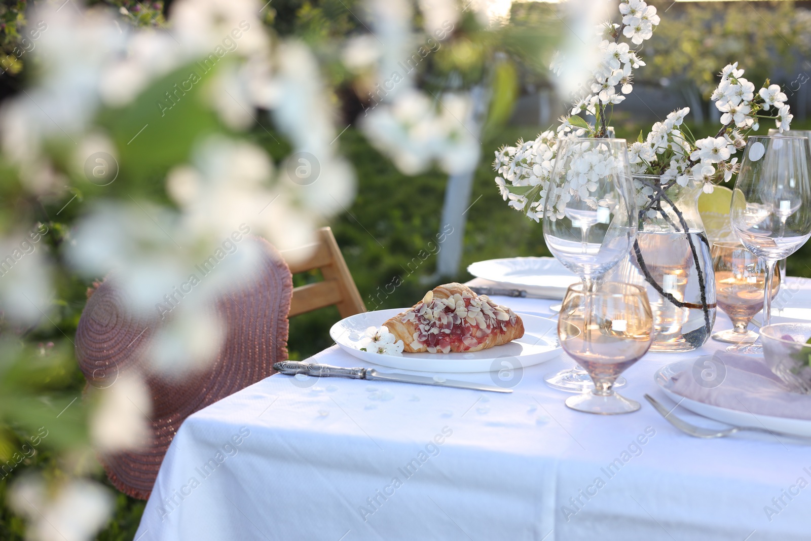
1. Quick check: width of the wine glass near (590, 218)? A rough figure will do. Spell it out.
Eighty millimetres
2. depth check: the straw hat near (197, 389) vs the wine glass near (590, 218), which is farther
The straw hat
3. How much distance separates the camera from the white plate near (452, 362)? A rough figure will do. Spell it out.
Nine hundred ninety-seven millimetres
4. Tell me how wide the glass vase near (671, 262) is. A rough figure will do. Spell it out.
One hundred four millimetres
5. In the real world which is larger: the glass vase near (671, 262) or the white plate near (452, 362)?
The white plate
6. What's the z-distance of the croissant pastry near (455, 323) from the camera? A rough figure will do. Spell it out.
One thousand fifty-five millimetres
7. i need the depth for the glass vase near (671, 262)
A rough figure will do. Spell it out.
One thousand one hundred six millimetres
